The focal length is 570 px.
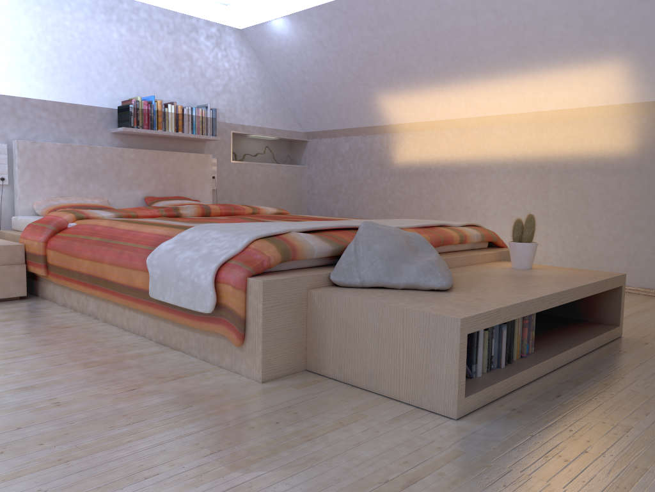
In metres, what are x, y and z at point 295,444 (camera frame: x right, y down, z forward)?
(-0.09, 0.52, 1.49)

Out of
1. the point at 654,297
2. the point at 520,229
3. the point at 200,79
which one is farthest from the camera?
the point at 200,79

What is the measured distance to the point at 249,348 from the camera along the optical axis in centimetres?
201

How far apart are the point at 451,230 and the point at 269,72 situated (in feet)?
11.1

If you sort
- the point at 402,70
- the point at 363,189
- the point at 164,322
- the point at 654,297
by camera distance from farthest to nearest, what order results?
the point at 363,189, the point at 402,70, the point at 654,297, the point at 164,322

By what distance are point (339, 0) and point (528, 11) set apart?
152 centimetres

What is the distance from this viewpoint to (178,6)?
4.94 metres

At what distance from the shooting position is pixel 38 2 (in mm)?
4138

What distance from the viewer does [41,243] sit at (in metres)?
3.22

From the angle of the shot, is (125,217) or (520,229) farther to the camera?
(125,217)

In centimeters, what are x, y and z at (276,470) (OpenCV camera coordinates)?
(-12, 53, 135)

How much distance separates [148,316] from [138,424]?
0.96 metres

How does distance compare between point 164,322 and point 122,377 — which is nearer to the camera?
point 122,377

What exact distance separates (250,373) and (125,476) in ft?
2.40

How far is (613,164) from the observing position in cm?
403

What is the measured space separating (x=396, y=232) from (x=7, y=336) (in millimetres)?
1771

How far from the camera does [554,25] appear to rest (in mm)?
3746

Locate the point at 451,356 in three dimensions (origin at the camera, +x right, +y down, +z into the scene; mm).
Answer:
(367, 325, 1672)

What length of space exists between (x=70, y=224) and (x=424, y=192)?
3.04 meters

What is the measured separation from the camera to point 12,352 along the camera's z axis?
2268mm

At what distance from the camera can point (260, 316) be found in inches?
76.8

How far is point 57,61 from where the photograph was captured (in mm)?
4263

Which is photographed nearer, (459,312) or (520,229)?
(459,312)
